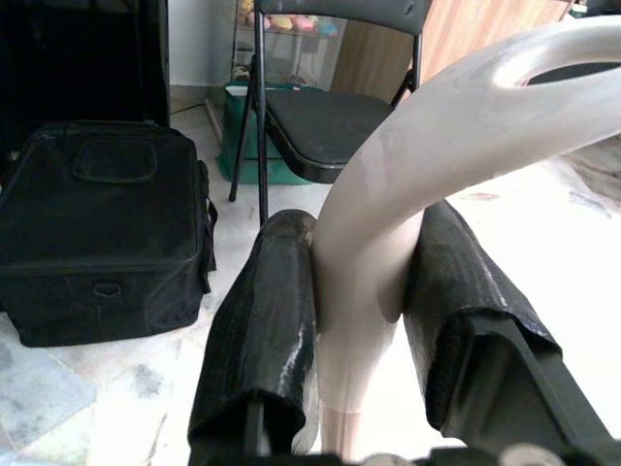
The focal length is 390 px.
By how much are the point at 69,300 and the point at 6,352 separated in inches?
8.02

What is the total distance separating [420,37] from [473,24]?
400mm

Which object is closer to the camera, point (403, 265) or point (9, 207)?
point (403, 265)

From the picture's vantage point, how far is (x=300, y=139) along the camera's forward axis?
0.817m

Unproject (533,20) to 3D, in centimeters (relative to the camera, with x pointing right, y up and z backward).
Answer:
(77.1, 70.7, -135.0)

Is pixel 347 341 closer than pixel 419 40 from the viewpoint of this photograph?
Yes

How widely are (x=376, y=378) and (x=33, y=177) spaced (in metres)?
0.954

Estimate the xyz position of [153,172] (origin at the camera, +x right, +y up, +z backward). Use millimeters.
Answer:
(-371, 123, -912)

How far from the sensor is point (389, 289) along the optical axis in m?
0.075

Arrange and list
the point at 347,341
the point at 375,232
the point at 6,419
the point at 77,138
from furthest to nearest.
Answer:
the point at 77,138, the point at 6,419, the point at 347,341, the point at 375,232

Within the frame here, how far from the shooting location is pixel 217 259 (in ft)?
3.452

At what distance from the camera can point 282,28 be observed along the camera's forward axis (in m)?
1.318

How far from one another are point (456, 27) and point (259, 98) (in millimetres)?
808

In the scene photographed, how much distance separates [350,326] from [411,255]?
0.021 meters

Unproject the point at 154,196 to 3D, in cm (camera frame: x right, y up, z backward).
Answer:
(-34.2, 6.2, -84.8)

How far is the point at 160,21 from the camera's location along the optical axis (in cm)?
92.3

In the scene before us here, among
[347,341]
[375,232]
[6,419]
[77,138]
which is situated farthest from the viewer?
[77,138]

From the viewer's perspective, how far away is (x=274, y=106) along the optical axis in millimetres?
913

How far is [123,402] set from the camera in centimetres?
74.8

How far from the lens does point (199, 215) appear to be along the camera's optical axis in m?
0.828

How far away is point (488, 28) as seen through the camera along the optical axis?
131.5 centimetres

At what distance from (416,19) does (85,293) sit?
99.6 cm

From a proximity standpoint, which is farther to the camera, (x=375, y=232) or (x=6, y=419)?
(x=6, y=419)
